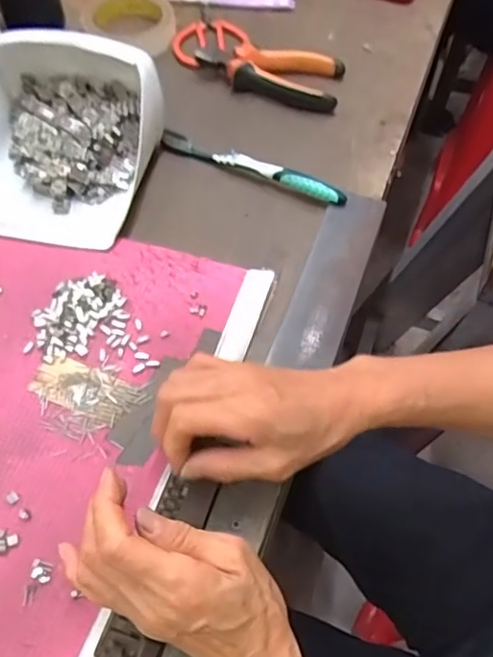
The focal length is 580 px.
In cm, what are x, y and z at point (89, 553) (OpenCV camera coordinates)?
(-8.1, 11.7, 29.0)

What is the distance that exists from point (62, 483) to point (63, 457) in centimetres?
1.9

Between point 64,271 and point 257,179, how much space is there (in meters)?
0.195

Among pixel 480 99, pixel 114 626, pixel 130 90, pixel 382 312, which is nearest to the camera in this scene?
pixel 114 626

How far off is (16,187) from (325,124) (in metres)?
0.304

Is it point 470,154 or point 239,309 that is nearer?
point 239,309

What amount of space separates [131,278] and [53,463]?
16.4 centimetres

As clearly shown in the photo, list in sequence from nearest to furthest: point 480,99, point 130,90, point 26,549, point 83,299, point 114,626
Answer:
point 114,626 < point 26,549 < point 83,299 < point 130,90 < point 480,99

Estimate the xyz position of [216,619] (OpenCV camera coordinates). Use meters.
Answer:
(-0.015, 0.151, 0.284)

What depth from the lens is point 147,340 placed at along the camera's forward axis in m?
0.446

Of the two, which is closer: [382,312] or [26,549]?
[26,549]

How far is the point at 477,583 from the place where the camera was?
0.477m

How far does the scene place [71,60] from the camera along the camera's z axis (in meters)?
0.565

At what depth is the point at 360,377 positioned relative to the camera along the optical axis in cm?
36.5

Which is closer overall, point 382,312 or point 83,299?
point 83,299

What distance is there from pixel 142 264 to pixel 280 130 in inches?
9.30

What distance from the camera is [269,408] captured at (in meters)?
0.330

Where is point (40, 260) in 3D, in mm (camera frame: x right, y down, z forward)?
(-168, -53, 496)

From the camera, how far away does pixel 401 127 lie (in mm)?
608

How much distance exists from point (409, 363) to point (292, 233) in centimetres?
18.7

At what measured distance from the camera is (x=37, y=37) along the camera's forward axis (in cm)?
52.6

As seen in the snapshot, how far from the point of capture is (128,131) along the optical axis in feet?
1.792

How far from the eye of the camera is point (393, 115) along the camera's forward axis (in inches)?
24.21
